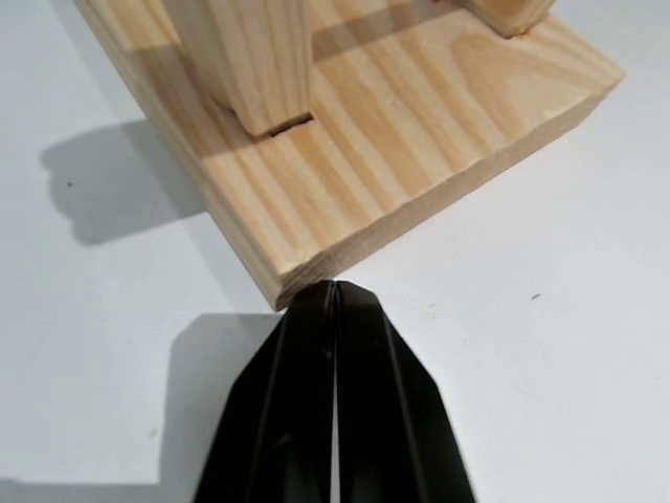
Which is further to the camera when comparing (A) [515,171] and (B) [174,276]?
(A) [515,171]

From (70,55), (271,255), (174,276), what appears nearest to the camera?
(271,255)

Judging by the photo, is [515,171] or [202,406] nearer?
[202,406]

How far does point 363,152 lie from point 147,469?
0.107 m

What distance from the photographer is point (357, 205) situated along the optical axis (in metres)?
0.090

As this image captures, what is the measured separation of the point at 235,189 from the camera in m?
0.086

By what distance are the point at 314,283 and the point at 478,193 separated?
0.081m

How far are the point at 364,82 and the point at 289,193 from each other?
0.050 meters

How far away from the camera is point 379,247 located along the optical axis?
4.44 inches

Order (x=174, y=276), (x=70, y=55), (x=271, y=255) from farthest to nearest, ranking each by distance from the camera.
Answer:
(x=70, y=55) > (x=174, y=276) > (x=271, y=255)

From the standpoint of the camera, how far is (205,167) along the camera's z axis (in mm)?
87

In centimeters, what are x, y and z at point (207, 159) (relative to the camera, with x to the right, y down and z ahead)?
(-3.5, -3.0, 8.6)

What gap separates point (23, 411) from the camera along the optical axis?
3.39 inches

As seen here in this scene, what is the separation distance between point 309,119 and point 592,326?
11.9 centimetres

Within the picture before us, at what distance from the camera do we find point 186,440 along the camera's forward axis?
8.8 centimetres

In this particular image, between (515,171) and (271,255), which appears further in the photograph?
(515,171)

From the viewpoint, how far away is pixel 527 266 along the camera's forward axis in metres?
0.117

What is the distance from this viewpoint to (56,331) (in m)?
0.094

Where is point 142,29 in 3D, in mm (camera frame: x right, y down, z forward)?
(-62, -77, 102)

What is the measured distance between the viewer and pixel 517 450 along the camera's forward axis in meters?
0.096

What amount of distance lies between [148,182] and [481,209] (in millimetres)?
124

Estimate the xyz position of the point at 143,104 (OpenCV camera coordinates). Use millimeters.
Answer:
(-66, -57, 110)

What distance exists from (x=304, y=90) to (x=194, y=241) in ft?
0.195
